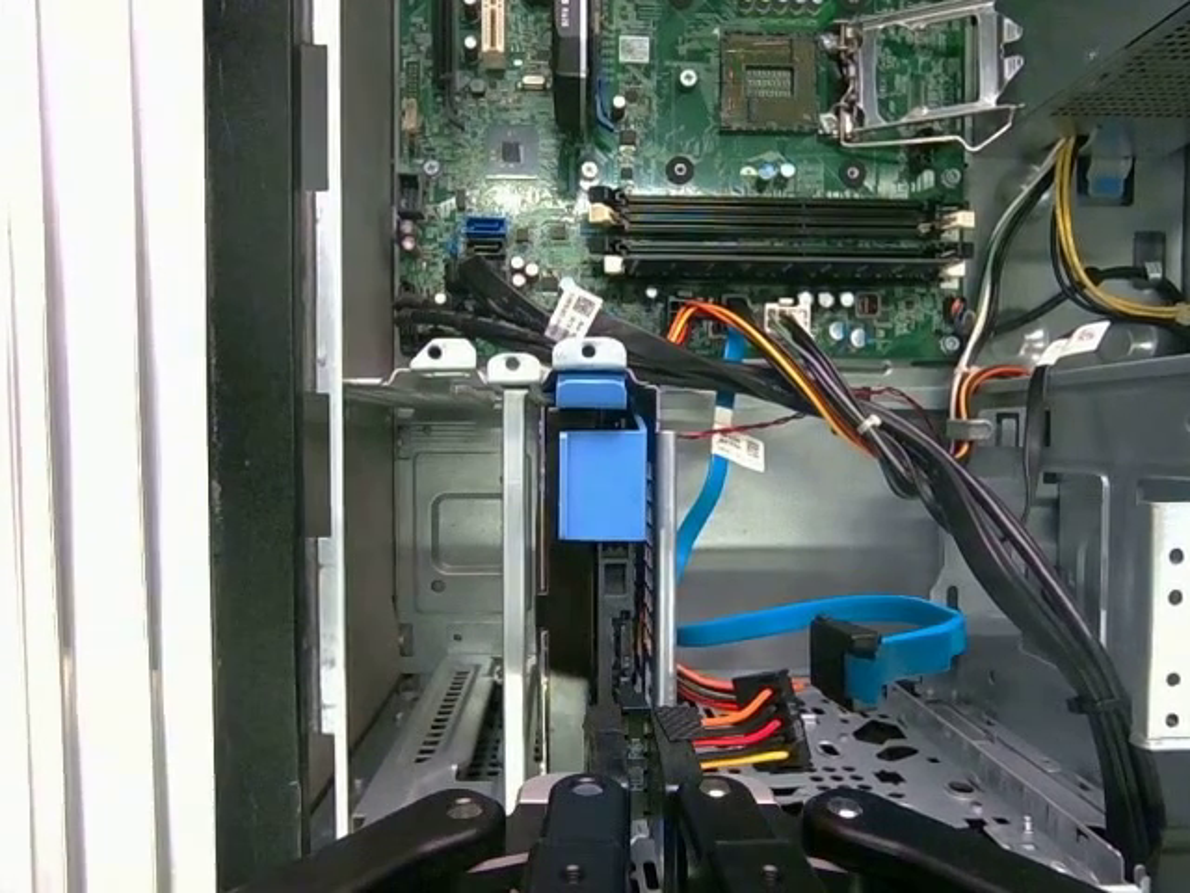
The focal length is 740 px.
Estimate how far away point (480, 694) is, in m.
0.286
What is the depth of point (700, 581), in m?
0.340
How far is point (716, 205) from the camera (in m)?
0.312
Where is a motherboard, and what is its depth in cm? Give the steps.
Location: (634, 149)
Edge pixels: (398, 181), (964, 181)
Span in the image = 964 - 398 = 566 px
Actual span ≈ 24.3 cm
Depth = focal length * actual span / span in the image = 740 * 24.3 / 566 = 31.8 cm
